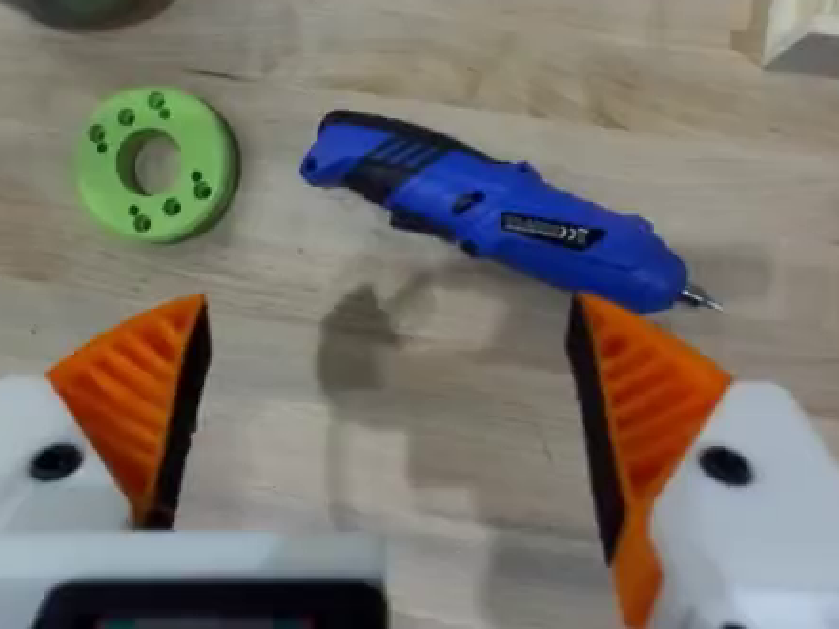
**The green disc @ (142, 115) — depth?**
Approx. 38.7 centimetres.

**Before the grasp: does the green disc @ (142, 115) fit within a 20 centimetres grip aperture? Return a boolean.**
True

